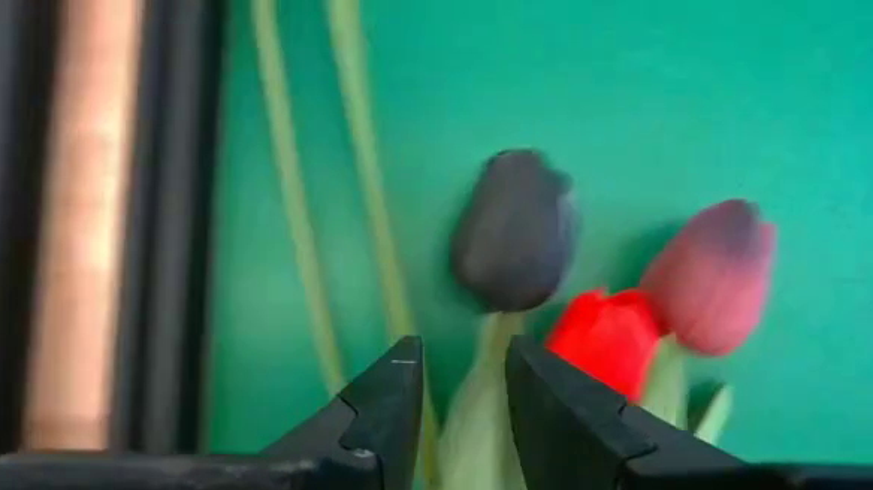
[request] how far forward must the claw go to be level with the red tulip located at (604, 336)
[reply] 0.020 m
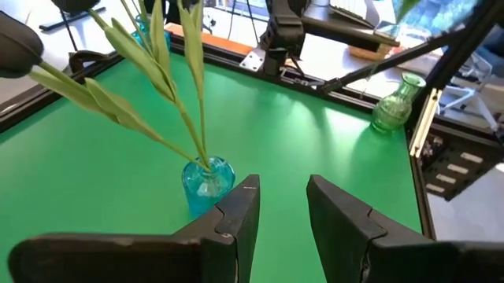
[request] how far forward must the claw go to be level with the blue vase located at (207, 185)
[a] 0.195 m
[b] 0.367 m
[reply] a
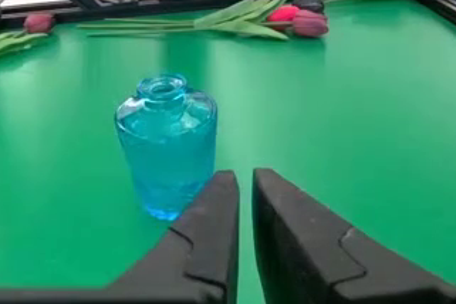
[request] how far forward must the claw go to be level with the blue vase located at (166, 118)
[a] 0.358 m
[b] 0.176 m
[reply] b
